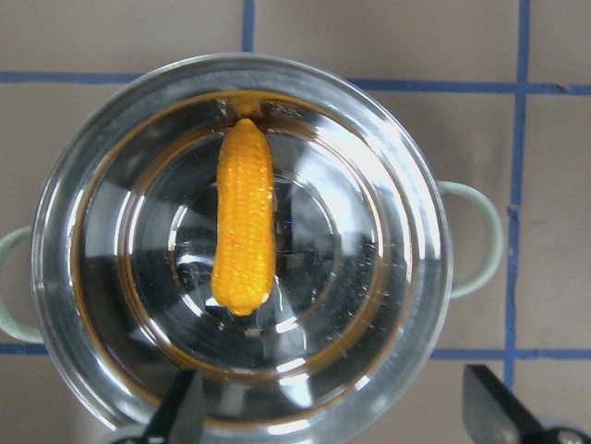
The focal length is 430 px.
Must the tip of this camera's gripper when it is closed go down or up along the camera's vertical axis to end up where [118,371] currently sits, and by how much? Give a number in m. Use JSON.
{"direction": "down", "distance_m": 0.031}

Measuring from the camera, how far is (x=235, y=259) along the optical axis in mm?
286

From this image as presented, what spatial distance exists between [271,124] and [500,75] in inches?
8.51

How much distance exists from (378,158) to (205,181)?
13.7 cm

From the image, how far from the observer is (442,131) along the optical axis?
0.37 meters

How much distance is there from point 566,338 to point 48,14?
534 mm

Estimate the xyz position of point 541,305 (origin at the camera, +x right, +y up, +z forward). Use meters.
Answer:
(0.214, -0.077, 0.379)

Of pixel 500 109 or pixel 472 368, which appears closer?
pixel 472 368

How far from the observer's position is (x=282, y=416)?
26.5cm

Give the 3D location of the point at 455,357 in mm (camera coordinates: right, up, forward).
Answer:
(138, -123, 379)

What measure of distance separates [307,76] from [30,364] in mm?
344

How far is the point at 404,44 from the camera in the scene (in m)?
0.37

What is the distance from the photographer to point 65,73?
36.4 centimetres

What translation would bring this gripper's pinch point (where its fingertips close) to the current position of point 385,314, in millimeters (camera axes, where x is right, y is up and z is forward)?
(43, -1, 113)

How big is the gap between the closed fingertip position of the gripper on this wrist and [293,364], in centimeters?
16.5

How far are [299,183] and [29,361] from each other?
28.4 cm

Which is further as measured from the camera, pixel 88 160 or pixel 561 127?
pixel 561 127

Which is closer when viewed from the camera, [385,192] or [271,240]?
[385,192]

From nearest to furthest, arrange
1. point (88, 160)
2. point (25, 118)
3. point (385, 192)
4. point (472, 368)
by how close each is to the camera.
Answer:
1. point (472, 368)
2. point (88, 160)
3. point (385, 192)
4. point (25, 118)

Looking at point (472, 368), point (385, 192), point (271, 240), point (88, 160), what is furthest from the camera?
point (271, 240)

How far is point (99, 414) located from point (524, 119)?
1.284ft

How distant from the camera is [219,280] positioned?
0.948ft

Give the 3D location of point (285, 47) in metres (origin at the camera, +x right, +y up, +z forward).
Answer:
(-0.013, 0.147, 0.367)

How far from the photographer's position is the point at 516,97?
0.37 meters

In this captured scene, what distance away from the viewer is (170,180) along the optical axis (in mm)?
310

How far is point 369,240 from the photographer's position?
316 millimetres

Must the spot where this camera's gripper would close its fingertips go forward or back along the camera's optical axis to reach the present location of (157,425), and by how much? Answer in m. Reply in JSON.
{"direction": "back", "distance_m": 0.048}
